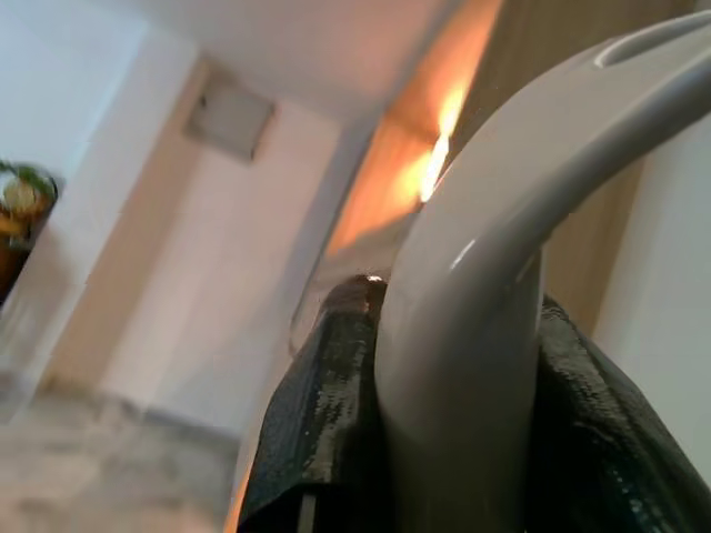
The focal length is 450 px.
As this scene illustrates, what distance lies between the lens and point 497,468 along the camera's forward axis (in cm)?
6.0

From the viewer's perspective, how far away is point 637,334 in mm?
827

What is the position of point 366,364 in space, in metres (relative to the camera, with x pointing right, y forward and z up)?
(0.001, 0.063, -0.015)

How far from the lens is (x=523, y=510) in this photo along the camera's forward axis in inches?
2.39

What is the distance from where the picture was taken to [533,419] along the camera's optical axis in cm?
6.0

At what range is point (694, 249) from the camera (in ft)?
2.610

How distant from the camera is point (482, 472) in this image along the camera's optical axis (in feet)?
0.196

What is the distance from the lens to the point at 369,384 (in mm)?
60

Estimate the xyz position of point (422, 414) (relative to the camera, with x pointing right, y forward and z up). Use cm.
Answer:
(0.8, 5.7, -2.0)

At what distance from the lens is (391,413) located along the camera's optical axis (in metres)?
0.058

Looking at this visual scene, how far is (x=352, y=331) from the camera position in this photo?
6.8 centimetres

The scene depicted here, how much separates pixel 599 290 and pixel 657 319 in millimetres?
123

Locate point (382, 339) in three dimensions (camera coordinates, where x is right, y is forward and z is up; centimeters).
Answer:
(0.3, 6.2, -1.1)
